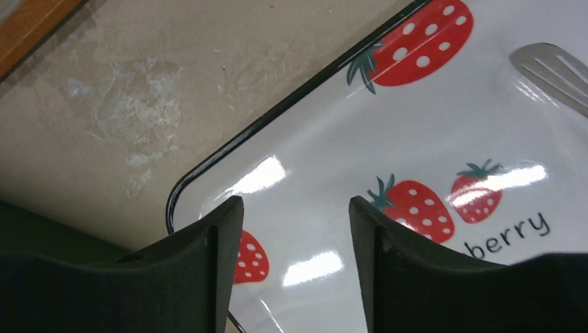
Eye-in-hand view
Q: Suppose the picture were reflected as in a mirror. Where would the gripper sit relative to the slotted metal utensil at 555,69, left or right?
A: right
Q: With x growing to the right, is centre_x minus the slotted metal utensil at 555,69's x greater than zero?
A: no
